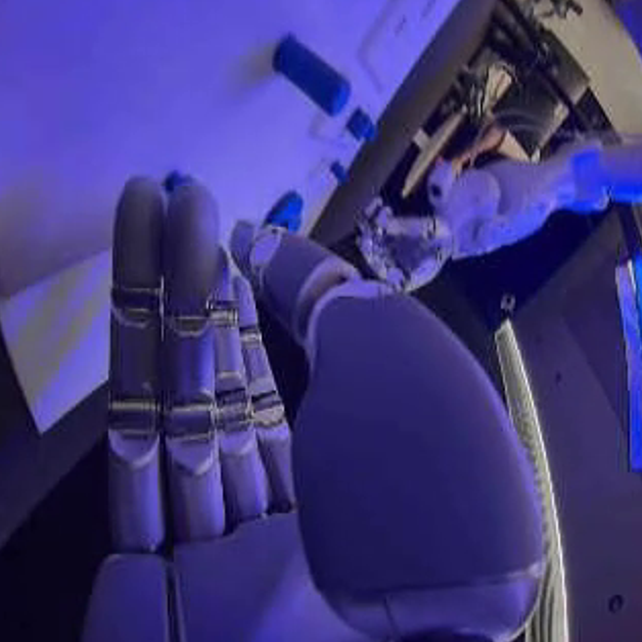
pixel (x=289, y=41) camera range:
10.7 cm
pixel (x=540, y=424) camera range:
167.6 cm
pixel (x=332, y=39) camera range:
14.6 cm
